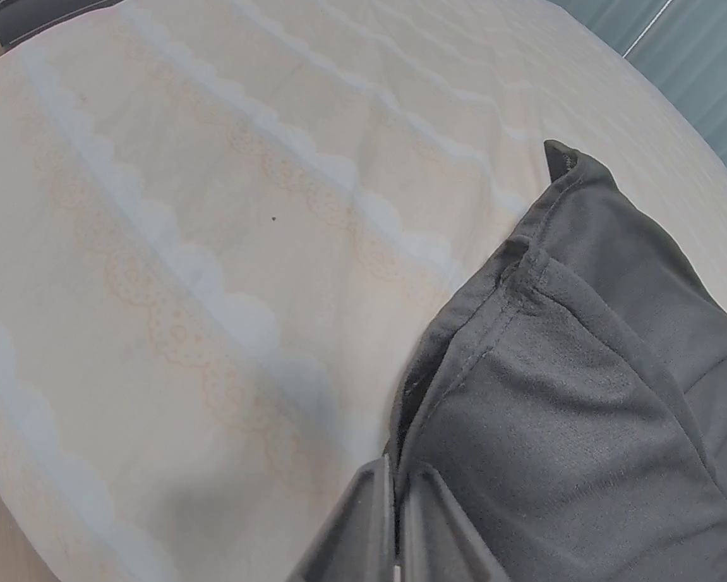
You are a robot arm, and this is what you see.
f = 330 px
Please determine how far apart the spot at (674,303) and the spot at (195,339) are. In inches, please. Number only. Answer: 11.1
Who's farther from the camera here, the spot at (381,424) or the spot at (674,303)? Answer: spot at (674,303)
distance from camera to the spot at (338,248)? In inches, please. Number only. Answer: 5.2
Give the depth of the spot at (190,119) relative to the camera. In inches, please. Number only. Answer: 5.7
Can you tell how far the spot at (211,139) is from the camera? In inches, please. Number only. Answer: 5.6
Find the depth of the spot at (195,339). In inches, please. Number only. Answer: 4.1
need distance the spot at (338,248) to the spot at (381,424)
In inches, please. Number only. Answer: 2.7
